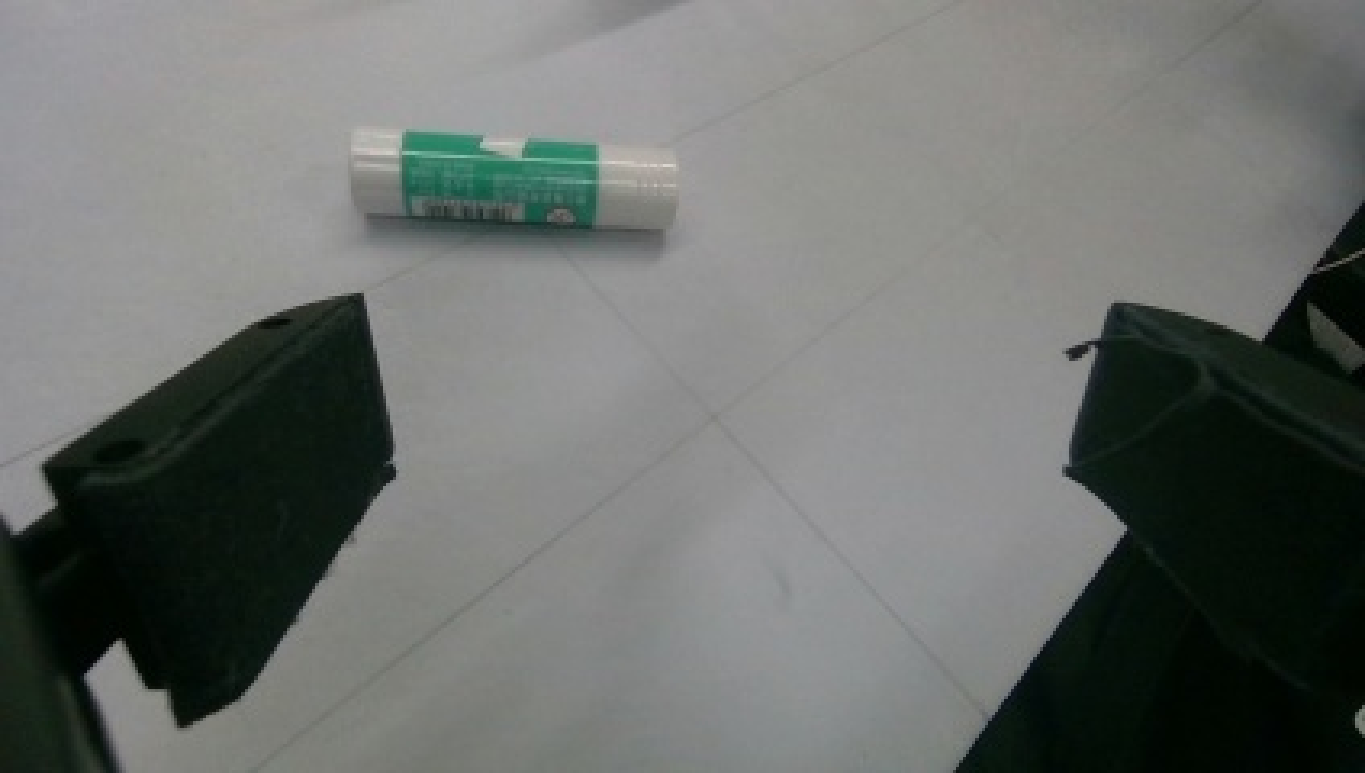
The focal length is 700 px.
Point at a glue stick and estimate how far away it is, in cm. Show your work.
Position in the image: (510, 178)
Opposite edges: (347, 169), (678, 192)
Size in the image = √((678 − 347)² + (192 − 169)²) = 332 px
Physical size ≈ 9.5 cm
Distance from the camera = focal length × physical size ÷ size in the image = 700 × 9.5 ÷ 332 = 20.0 cm
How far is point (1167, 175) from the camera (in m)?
0.31
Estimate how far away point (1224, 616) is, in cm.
6.6
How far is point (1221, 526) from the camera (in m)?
0.07
